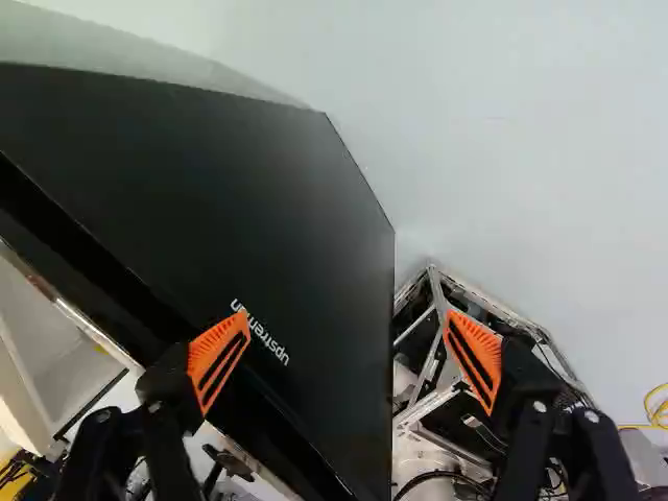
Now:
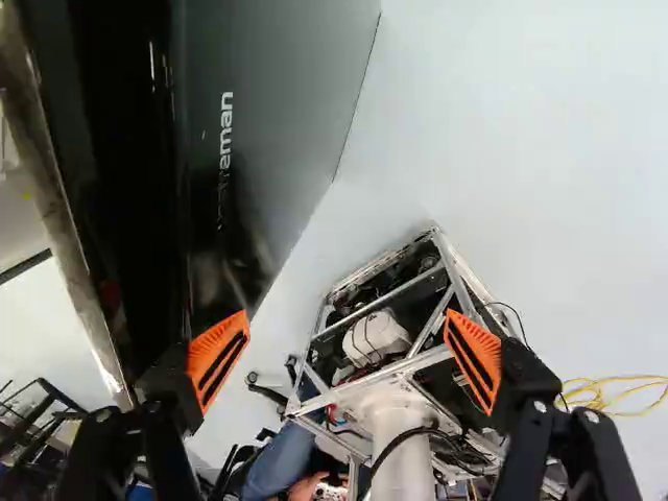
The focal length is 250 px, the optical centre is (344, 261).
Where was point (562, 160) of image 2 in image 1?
[535, 171]
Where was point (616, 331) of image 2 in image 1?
out of view
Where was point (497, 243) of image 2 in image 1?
[504, 261]
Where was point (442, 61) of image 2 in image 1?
[386, 131]
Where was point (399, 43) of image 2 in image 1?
[347, 131]
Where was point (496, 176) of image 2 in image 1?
[475, 204]
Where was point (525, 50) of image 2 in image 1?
[456, 97]
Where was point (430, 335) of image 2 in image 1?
[425, 382]
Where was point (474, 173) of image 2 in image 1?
[452, 207]
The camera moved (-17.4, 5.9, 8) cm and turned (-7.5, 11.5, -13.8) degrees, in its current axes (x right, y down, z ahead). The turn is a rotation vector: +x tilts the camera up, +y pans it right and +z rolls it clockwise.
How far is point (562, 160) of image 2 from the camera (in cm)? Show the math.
Same point in image 1: (535, 171)
Lens distortion: small
Without the rotation = (535, 171) rotated by (7.5, -11.5, 13.8) degrees = (489, 186)
Shift in x = 489 - 562 = -73 px
Pixels from centre = 489 - 344 = 145 px
Depth = (focal length * move right - pixels from centre * move ahead) / shift = (250 * (-17.4) - 145 * 8) / (-73) = (-4350 - 1160) / (-73) = -5510 / (-73) = 75.5 cm
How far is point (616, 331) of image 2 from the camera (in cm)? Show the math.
Same point in image 1: out of view, so can't triangulate
Depth by eye: about 102.4 cm
